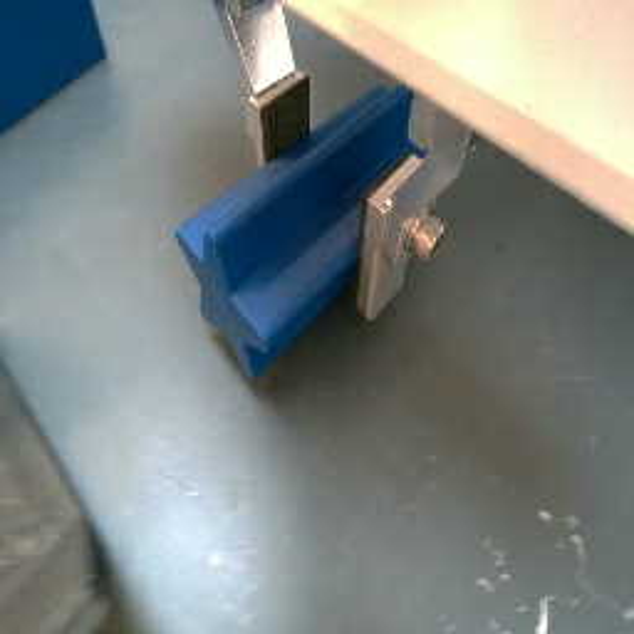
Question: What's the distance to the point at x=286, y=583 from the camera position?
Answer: approx. 0.109 m

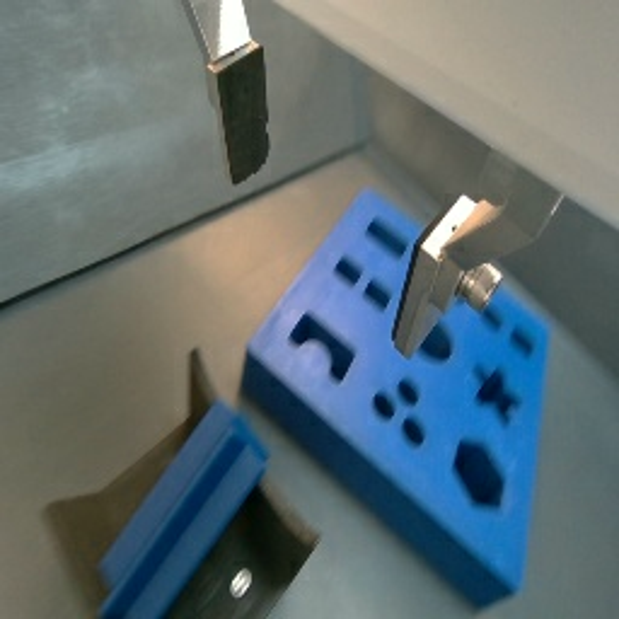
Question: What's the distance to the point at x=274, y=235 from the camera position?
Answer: approx. 0.435 m

